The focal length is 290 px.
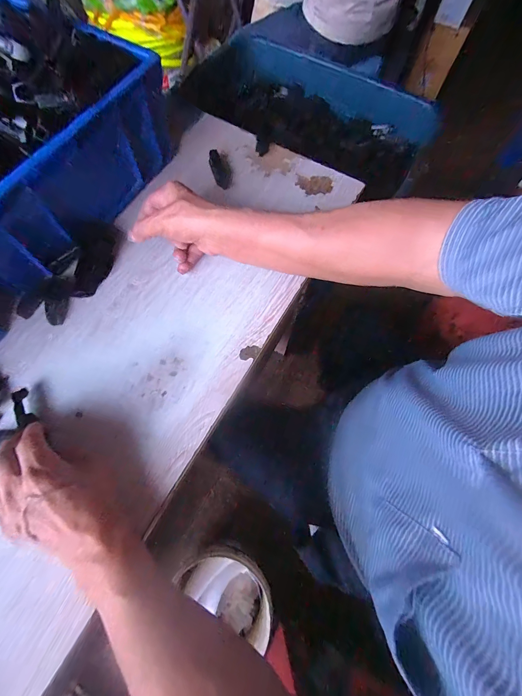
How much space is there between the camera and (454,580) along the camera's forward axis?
0.195m

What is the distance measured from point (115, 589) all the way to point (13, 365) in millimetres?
272

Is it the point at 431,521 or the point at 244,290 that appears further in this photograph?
the point at 244,290

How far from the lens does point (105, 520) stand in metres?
0.263

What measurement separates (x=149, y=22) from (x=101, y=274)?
6.637 ft

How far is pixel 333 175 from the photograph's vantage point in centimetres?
48.1

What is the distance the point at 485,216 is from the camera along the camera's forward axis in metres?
0.239

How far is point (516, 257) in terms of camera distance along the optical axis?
0.220m

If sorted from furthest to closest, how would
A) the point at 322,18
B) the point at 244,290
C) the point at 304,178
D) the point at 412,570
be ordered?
the point at 322,18
the point at 304,178
the point at 244,290
the point at 412,570

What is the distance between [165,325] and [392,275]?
0.901 feet

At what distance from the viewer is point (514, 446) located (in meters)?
0.188

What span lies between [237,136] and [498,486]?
23.02 inches

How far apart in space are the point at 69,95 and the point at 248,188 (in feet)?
0.797

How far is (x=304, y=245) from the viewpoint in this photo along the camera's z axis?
0.310 metres

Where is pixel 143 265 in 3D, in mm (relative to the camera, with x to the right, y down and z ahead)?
(-160, -111, 399)

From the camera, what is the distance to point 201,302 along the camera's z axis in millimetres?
392

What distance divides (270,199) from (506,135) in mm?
1380

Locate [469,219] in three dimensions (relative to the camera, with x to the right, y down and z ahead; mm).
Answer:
(174, -107, 247)

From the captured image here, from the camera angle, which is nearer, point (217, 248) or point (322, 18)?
point (217, 248)

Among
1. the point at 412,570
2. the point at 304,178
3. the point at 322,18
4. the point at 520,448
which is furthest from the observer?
the point at 322,18

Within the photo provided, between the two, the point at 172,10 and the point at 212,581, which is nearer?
the point at 212,581

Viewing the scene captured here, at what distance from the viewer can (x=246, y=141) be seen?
0.506 metres

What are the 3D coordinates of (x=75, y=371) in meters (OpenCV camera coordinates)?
(-0.225, 0.028, 0.358)
